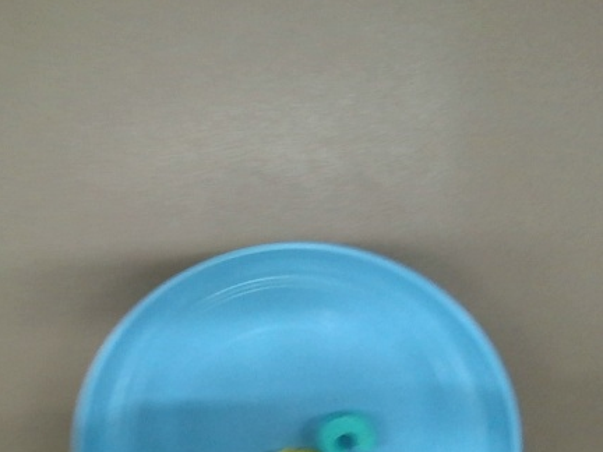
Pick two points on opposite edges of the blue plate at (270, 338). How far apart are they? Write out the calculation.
Actual size ≈ 19.7 cm
Edge pixels: (73, 433), (519, 433)
Size in the image = 519 − 73 = 446 px
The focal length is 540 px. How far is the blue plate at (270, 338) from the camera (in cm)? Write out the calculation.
Depth = focal length × actual size / size in the image = 540 × 19.7 / 446 = 23.9 cm
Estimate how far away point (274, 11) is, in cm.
23.3
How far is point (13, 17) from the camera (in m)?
0.237
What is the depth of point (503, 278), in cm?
24.8
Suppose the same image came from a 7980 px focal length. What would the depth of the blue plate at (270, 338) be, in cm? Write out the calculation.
Depth = focal length × actual size / size in the image = 7980 × 19.7 / 446 = 352.5 cm
